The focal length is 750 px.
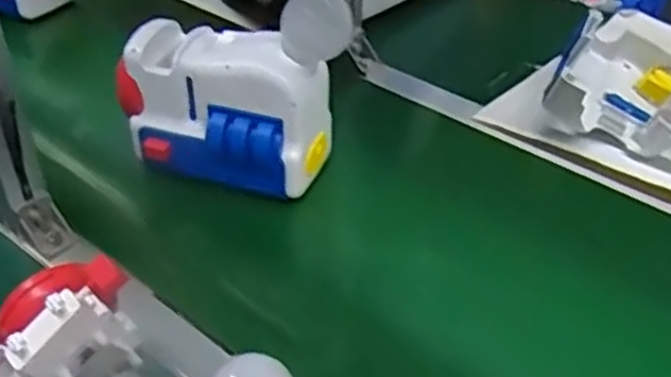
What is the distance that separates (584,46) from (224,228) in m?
0.44

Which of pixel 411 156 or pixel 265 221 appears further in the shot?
pixel 411 156

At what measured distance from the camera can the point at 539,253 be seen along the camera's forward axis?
1.24 meters

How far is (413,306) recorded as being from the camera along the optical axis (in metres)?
1.27

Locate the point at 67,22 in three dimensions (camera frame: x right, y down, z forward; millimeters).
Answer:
(-355, -218, 1010)

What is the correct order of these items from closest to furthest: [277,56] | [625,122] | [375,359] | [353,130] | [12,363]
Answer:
[12,363], [277,56], [625,122], [353,130], [375,359]

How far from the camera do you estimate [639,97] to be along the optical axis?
2.726ft

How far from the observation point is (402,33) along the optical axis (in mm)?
1033

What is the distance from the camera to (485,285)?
126.2 centimetres

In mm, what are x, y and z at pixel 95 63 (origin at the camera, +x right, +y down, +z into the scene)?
(-323, -167, 1020)

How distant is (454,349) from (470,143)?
0.41 m

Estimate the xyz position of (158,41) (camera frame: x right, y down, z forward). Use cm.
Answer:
(-16.2, -13.3, 69.7)

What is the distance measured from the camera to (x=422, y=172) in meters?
1.18

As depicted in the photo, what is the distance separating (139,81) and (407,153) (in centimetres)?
55.0

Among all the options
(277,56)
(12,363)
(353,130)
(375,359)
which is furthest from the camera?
(375,359)

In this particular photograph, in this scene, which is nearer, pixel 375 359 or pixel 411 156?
pixel 411 156

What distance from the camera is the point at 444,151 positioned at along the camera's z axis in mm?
1159

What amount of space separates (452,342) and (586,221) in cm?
31.2

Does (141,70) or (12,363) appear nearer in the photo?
(12,363)

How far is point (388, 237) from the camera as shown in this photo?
1238mm

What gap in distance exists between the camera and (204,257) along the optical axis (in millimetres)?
806

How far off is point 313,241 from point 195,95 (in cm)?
58.9

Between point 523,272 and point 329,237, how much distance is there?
0.33 meters
